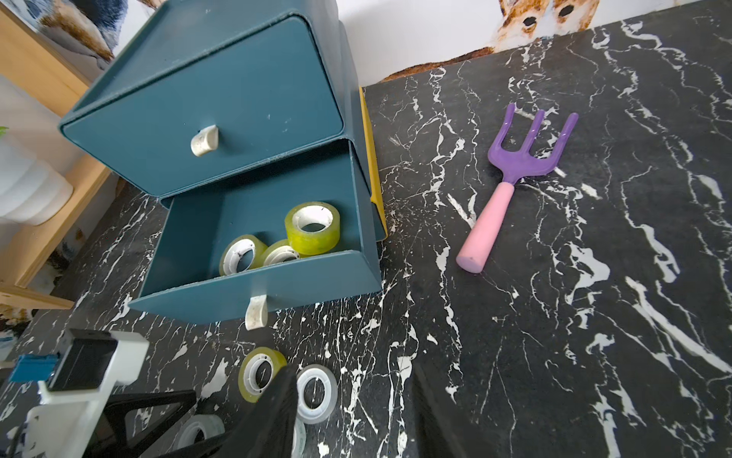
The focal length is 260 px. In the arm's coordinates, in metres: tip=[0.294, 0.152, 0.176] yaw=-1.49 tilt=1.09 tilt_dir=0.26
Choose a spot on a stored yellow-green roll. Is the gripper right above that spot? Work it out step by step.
Stored yellow-green roll: pixel (311, 244)
Going straight down, the gripper lands at: (416, 402)
Offset right in the image ~ -0.060 m
Offset up in the image ~ 0.100 m
Image right, in the arm's axes = (cos(yaw), sin(yaw)) = (cos(-1.49), sin(-1.49)) = (0.081, -0.997)
Image up, in the arm's axes = (-sin(yaw), cos(yaw)) = (0.997, 0.081)
Move = offset right * image right + offset up * image up = -0.060 * (0.081, -0.997) + 0.100 * (0.997, 0.081) = (0.095, 0.068) m
Goal = tip + move = (0.294, 0.152) + (0.095, 0.068) = (0.389, 0.220) m
Distance to move = sqrt(0.095**2 + 0.068**2) = 0.117 m
Lined up (within 0.02 m)? 0.117 >= 0.02, so no
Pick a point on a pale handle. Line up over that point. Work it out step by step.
Pale handle: pixel (474, 253)
Going straight down, the gripper lands at: (416, 402)
Offset right in the image ~ 0.072 m
Offset up in the image ~ 0.113 m
Image right, in the arm's axes = (cos(yaw), sin(yaw)) = (cos(-1.49), sin(-1.49)) = (0.081, -0.997)
Image up, in the arm's axes = (-sin(yaw), cos(yaw)) = (0.997, 0.081)
Move = offset right * image right + offset up * image up = 0.072 * (0.081, -0.997) + 0.113 * (0.997, 0.081) = (0.118, -0.063) m
Goal = tip + move = (0.294, 0.152) + (0.118, -0.063) = (0.412, 0.089) m
Distance to move = sqrt(0.118**2 + (-0.063)**2) = 0.134 m
Already lined up (within 0.02 m)? 0.134 >= 0.02, so no
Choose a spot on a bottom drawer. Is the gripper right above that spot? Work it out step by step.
Bottom drawer: pixel (240, 205)
Going straight down, the gripper lands at: (416, 402)
Offset right in the image ~ -0.172 m
Offset up in the image ~ 0.182 m
Image right, in the arm's axes = (cos(yaw), sin(yaw)) = (cos(-1.49), sin(-1.49)) = (0.081, -0.997)
Image up, in the arm's axes = (-sin(yaw), cos(yaw)) = (0.997, 0.081)
Move = offset right * image right + offset up * image up = -0.172 * (0.081, -0.997) + 0.182 * (0.997, 0.081) = (0.168, 0.186) m
Goal = tip + move = (0.294, 0.152) + (0.168, 0.186) = (0.462, 0.338) m
Distance to move = sqrt(0.168**2 + 0.186**2) = 0.251 m
Lined up (within 0.02 m)? 0.251 >= 0.02, so no
